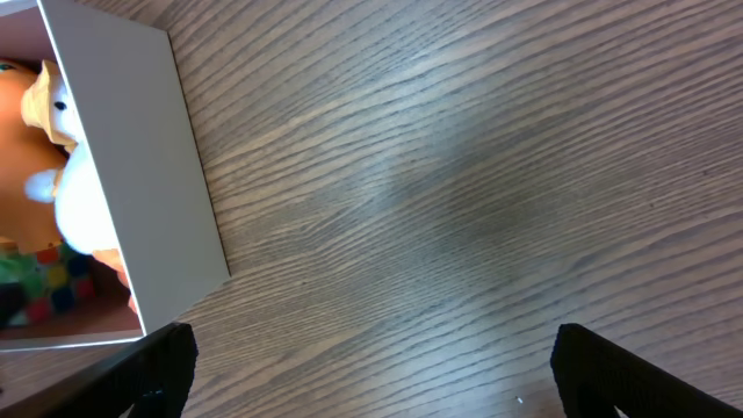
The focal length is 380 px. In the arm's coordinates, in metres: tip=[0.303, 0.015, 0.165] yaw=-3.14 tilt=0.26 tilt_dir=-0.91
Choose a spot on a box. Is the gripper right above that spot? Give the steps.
Box: pixel (112, 53)
Going straight down, the gripper lands at: (409, 202)
Gap right in the image ≈ -0.169 m
Gap up in the image ≈ 0.091 m
Image right, in the arm's axes = (cos(yaw), sin(yaw)) = (cos(-3.14), sin(-3.14)) = (-1.000, -0.002)
Image up, in the arm's axes = (-sin(yaw), cos(yaw)) = (0.002, -1.000)
Move = gap right × image right + gap up × image up = -0.169 × (-1.000, -0.002) + 0.091 × (0.002, -1.000) = (0.169, -0.091) m
Goal = tip + move = (0.303, 0.015) + (0.169, -0.091) = (0.472, -0.076) m
Distance to move = √(0.169² + (-0.091)²) = 0.192 m
Lined up (within 0.02 m)? 0.192 ≥ 0.02, so no
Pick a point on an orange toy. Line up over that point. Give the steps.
Orange toy: pixel (29, 156)
Going straight down, the gripper lands at: (409, 202)
Gap right in the image ≈ -0.260 m
Gap up in the image ≈ 0.030 m
Image right, in the arm's axes = (cos(yaw), sin(yaw)) = (cos(-3.14), sin(-3.14)) = (-1.000, -0.002)
Image up, in the arm's axes = (-sin(yaw), cos(yaw)) = (0.002, -1.000)
Move = gap right × image right + gap up × image up = -0.260 × (-1.000, -0.002) + 0.030 × (0.002, -1.000) = (0.260, -0.029) m
Goal = tip + move = (0.303, 0.015) + (0.260, -0.029) = (0.563, -0.014) m
Distance to move = √(0.260² + (-0.029)²) = 0.262 m
Lined up already (within 0.02 m)? 0.262 ≥ 0.02, so no
